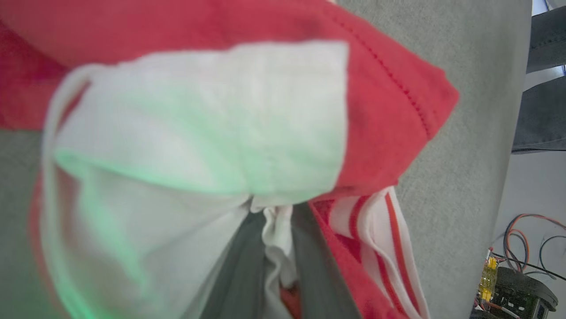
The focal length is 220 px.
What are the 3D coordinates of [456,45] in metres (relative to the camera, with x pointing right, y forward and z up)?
(0.125, 0.148, 0.077)

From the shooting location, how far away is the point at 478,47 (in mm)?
160

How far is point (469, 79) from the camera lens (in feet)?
0.494

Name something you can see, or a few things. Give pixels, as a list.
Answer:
- garment [388, 110]

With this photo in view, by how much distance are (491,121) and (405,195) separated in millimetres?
110

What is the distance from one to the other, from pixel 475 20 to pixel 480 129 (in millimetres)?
90

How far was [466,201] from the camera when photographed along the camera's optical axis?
0.139 m

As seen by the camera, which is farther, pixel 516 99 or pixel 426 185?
pixel 516 99

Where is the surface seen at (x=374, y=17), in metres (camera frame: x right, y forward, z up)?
(0.054, 0.121, 0.078)

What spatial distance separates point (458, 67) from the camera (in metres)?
0.147

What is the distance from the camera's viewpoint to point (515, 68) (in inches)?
7.10

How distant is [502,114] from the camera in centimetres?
16.6

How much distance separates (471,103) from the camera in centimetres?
14.9

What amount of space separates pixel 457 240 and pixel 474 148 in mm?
64

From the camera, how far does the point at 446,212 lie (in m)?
0.131

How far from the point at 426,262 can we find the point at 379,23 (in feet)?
0.466

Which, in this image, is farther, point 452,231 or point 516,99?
point 516,99
